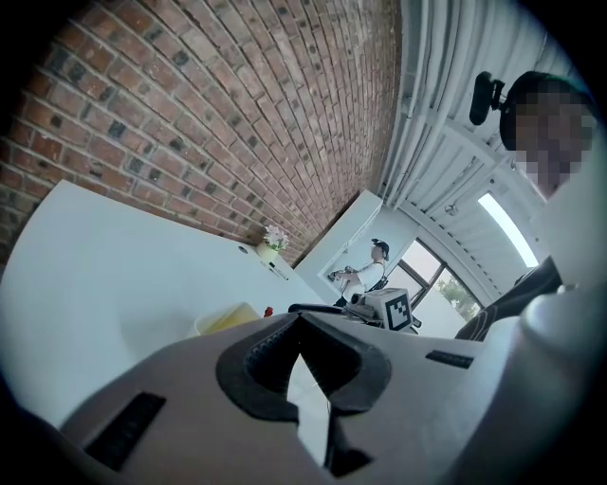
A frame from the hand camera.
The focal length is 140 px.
How much extra distance from the camera does the surface at <399, 240> have compared with the spot located at <225, 318> in m? Leave out the unit.
2.255
Is the distance from the camera to the surface at <359, 158> greater than the distance to the surface at <400, 238>? Answer yes or no.
no
I want the one farther from the camera, the surface at <223, 227> or the surface at <276, 147>.
surface at <223, 227>
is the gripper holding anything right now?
No, there's nothing visible between the jaws.
Next, the distance between the surface at <276, 147> and the spot located at <225, 318>. Use m. Leave out the unit.
0.627
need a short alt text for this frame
Wrist-camera view of a room with a brick wall
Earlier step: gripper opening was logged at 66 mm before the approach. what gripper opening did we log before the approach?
66 mm
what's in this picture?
A tilted fisheye view past dark gripper jaws shows a white surface with a flower pot against a brick wall, a person in the background, and another person with a pixelated face close by on the right.
